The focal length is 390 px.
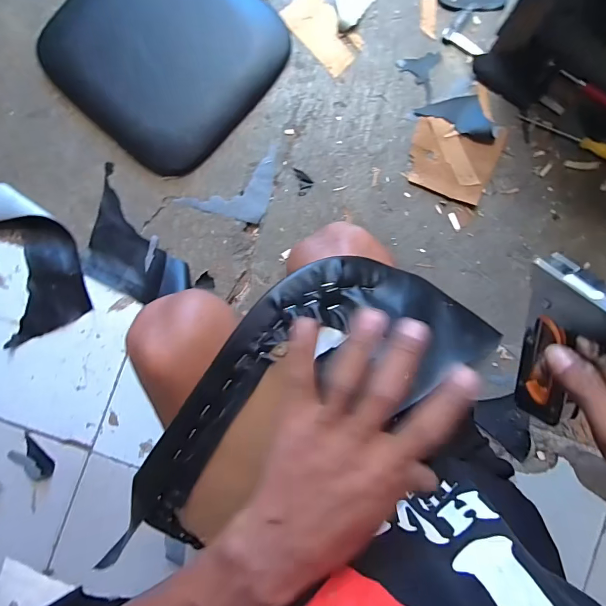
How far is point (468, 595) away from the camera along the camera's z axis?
0.262 metres

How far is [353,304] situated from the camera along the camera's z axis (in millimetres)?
361

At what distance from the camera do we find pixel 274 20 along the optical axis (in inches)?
25.78

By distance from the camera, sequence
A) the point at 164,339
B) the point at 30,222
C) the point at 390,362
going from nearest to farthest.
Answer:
the point at 390,362 < the point at 164,339 < the point at 30,222

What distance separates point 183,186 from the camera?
0.708m

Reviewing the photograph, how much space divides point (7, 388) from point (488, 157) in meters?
0.944

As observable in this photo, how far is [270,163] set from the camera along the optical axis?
0.687 m

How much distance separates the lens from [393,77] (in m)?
0.658

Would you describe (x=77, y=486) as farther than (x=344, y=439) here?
Yes

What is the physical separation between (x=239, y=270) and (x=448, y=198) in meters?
0.401

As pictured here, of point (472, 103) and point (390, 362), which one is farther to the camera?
point (472, 103)

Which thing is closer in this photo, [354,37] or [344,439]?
[344,439]

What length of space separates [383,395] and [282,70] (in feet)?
2.112

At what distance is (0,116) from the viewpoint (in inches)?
27.99

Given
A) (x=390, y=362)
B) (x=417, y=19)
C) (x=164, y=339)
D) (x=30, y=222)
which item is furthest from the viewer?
(x=30, y=222)

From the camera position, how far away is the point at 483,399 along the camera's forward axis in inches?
27.93

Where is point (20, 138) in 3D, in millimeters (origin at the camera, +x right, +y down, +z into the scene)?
(-516, -309, 716)

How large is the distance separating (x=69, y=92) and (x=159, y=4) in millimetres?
223

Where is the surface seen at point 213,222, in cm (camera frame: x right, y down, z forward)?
(-16.1, -15.3, 71.1)

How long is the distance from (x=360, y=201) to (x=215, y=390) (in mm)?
459

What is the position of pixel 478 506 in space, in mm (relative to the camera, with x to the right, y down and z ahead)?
(148, 165, 341)

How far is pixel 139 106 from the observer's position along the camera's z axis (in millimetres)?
662

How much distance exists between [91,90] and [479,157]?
2.290 ft
